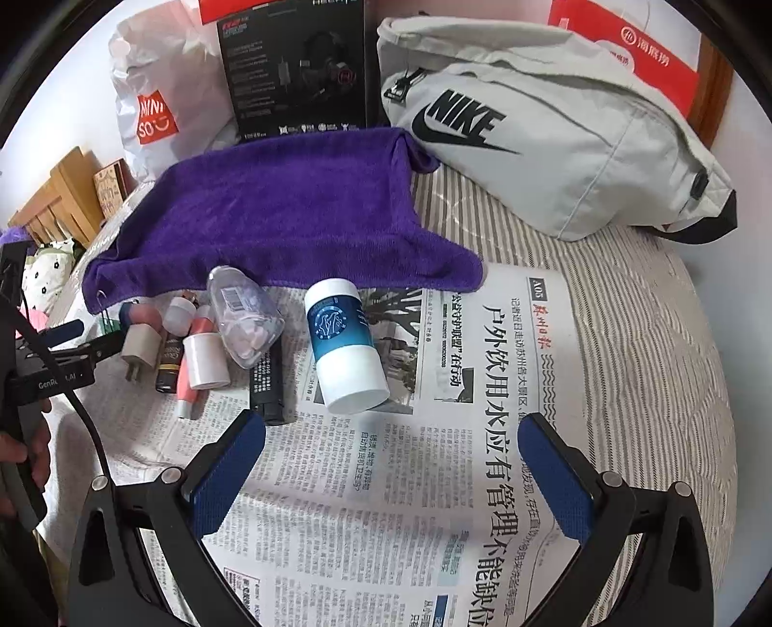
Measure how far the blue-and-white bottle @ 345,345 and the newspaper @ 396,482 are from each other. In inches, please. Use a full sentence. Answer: The blue-and-white bottle @ 345,345 and the newspaper @ 396,482 sit about 3 inches from each other.
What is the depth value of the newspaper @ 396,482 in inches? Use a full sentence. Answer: The newspaper @ 396,482 appears at a camera distance of 6 inches.
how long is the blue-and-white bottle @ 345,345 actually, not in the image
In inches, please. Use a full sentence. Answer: At full length, the blue-and-white bottle @ 345,345 measures close to 3 inches.
